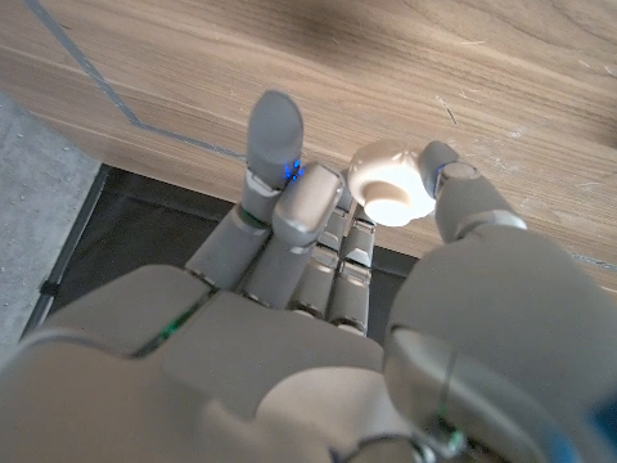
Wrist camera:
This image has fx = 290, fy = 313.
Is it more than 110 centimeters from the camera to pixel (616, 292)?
No
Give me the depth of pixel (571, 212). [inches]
12.4 inches
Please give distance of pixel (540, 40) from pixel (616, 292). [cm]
60.4 centimeters
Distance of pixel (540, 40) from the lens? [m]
0.164 meters
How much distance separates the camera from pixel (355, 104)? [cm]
26.2 centimeters
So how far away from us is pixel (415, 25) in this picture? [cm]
18.1 centimeters
